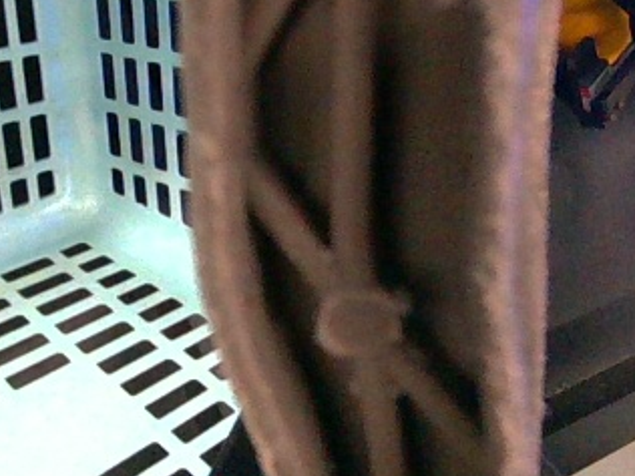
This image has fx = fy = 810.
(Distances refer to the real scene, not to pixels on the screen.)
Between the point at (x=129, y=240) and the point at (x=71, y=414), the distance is 0.095m.
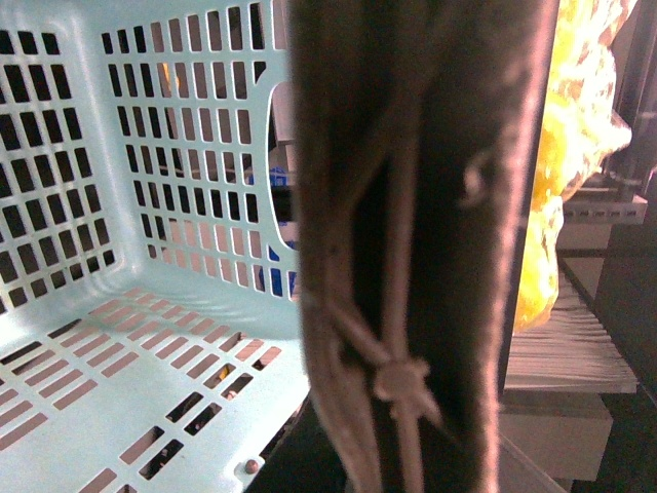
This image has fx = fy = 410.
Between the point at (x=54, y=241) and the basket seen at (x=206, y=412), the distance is 0.201m.
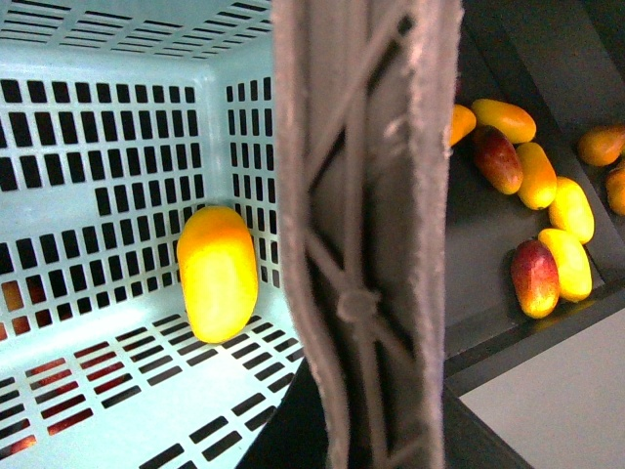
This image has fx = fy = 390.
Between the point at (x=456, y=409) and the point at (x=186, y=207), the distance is 0.294m.
